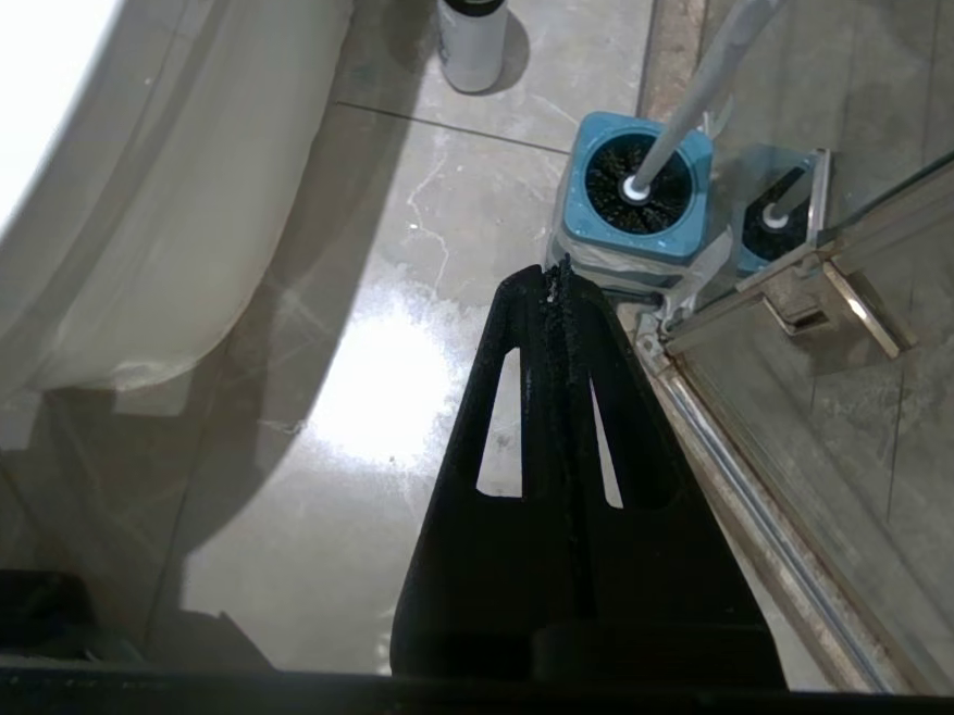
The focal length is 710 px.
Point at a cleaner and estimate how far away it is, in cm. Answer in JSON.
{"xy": [469, 45], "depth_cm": 63.4}
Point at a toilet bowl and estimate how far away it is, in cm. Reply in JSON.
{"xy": [53, 88], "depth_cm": 26.6}
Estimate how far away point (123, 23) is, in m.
0.278
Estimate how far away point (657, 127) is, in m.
0.527
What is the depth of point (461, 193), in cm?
69.5
